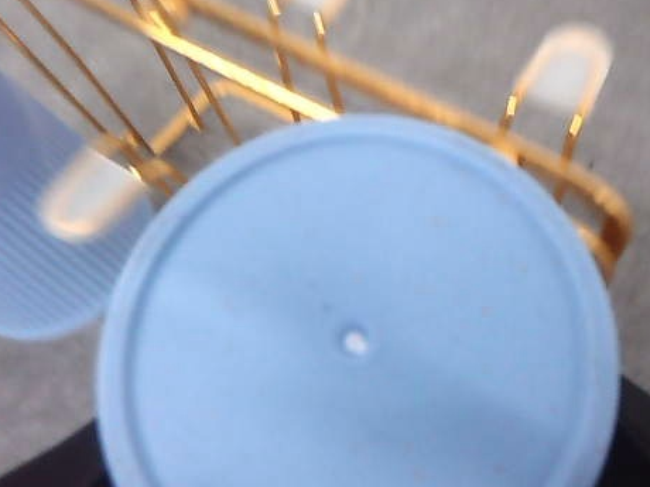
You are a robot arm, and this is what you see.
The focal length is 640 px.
- Quick sanity check: the surface at (72,305) more than 4 inches out from the camera? True or false?
- true
- What's the front-to-back distance from the surface at (67,395) to the surface at (335,21), relative to the camera?
- 2.5 inches
- So how far is the surface at (421,79) from the surface at (646,2)?
- 5.1 inches
- Estimate how far from the lens the surface at (177,301) is.
- 3.2 inches
- Has the surface at (646,2) got more than 19 inches of space between it and the camera? True or false?
- false
- camera to the surface at (69,154) distance pls
- 9.0 inches
- Give me the depth of the surface at (421,79).
- 13.2 inches
